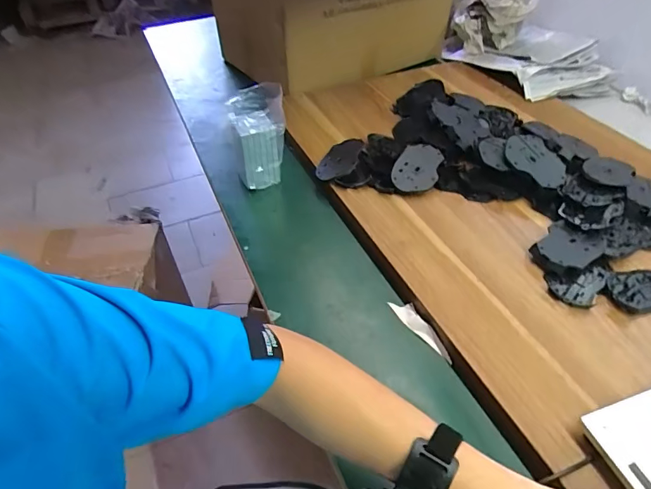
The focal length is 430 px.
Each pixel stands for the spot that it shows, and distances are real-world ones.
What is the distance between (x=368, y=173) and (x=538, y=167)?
27.4 centimetres

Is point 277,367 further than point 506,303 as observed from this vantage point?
No

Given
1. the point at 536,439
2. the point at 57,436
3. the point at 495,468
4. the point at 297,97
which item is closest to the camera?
the point at 57,436

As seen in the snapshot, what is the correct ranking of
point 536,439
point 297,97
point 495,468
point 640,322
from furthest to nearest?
point 297,97 > point 640,322 > point 536,439 > point 495,468

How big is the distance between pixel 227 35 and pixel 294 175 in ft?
1.638

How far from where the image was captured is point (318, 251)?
25.77 inches

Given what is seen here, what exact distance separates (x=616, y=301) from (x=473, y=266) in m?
0.180

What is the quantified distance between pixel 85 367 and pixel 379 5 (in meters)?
0.952

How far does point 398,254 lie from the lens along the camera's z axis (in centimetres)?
60.7

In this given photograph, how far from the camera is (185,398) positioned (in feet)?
1.031

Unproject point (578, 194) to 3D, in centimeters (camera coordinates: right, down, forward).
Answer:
(39.6, -7.9, 66.7)

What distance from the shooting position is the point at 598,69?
41.50 inches

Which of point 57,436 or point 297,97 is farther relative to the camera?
point 297,97

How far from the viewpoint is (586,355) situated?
19.83 inches

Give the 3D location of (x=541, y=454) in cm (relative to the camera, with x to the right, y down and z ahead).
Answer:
(21.6, 21.0, 42.6)

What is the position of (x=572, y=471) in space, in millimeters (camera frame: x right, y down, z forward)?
(237, 218, 409)

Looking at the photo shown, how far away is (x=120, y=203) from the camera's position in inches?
73.71

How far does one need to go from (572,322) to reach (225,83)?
0.857 meters

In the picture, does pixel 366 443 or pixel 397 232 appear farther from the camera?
pixel 397 232

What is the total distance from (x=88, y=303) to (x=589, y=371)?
51.5cm

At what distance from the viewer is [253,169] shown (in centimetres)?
72.0

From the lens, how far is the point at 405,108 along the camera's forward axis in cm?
89.3

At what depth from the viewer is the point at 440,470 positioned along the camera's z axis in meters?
0.316
